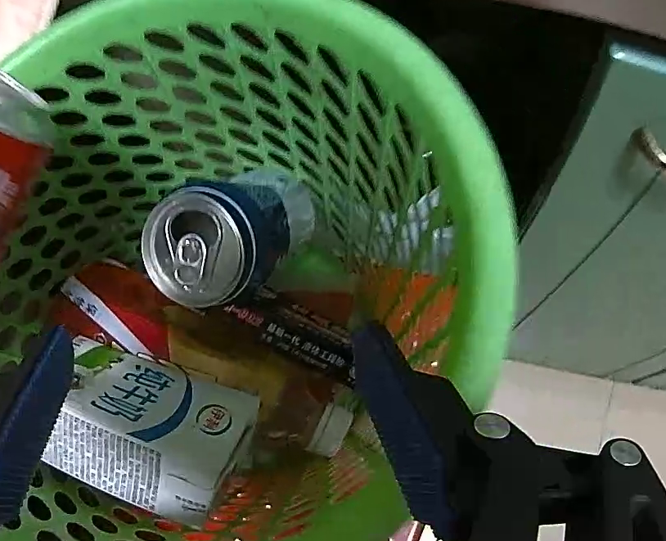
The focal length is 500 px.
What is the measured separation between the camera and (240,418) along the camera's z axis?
0.734 ft

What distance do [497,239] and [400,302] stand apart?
126 millimetres

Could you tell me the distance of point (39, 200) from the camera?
0.257 metres

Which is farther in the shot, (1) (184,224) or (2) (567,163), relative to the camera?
(2) (567,163)

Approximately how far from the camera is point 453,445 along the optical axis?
0.278ft

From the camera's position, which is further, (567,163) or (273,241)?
(567,163)

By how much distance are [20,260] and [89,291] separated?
5.2cm

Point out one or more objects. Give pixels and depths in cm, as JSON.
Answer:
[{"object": "carton", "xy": [150, 434], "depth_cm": 19.5}]

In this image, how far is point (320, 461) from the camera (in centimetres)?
26.6

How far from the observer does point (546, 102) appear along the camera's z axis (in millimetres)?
277

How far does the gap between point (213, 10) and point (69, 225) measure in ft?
0.549

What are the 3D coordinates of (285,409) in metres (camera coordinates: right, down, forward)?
(-0.023, 0.074, 0.262)

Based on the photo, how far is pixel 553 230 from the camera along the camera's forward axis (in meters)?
0.351

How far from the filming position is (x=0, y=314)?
239 mm

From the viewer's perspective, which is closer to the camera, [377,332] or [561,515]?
[561,515]

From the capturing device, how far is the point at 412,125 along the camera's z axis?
0.186 m

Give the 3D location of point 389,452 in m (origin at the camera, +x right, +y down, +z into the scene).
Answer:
(0.013, 0.037, 0.100)

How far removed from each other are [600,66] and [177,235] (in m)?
0.219
